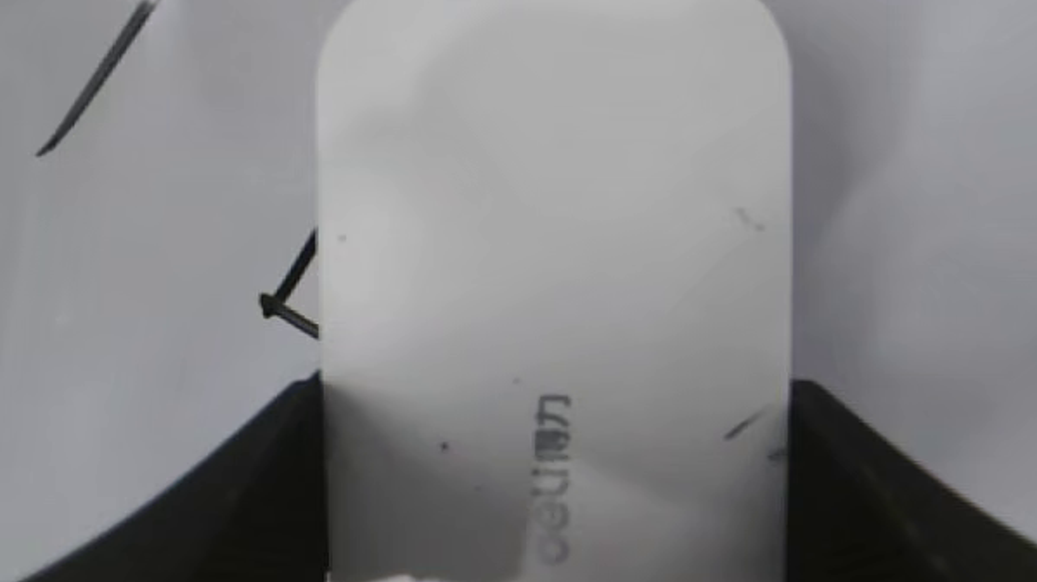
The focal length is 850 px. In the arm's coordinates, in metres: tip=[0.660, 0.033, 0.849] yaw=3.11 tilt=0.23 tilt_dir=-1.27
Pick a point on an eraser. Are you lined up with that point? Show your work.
Eraser: pixel (556, 255)
Where the gripper would land: (550, 436)
Error right in the image ≈ 0.001 m
Error up in the image ≈ 0.028 m
Image right, in the arm's axes = (cos(yaw), sin(yaw)) = (cos(3.11), sin(3.11)) = (-1.000, 0.032)
Image up, in the arm's axes = (-sin(yaw), cos(yaw)) = (-0.032, -1.000)
Move = error right × image right + error up × image up = 0.001 × (-1.000, 0.032) + 0.028 × (-0.032, -1.000) = (-0.002, -0.028) m
New position = tip + move = (0.660, 0.033) + (-0.002, -0.028) = (0.658, 0.005) m
Distance to move = √((-0.002)² + (-0.028)²) = 0.028 m
Lined up (within 0.02 m)? 0.028 ≥ 0.02, so no
